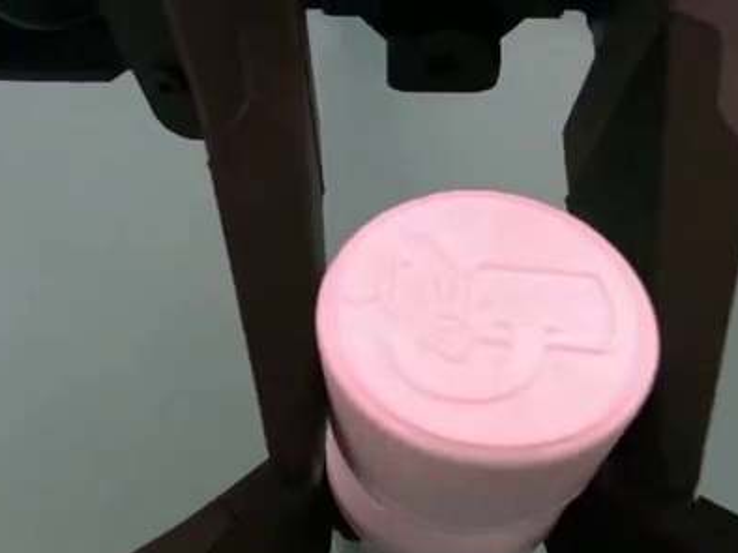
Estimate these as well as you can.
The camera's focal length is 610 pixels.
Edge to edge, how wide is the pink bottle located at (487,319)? 34 mm
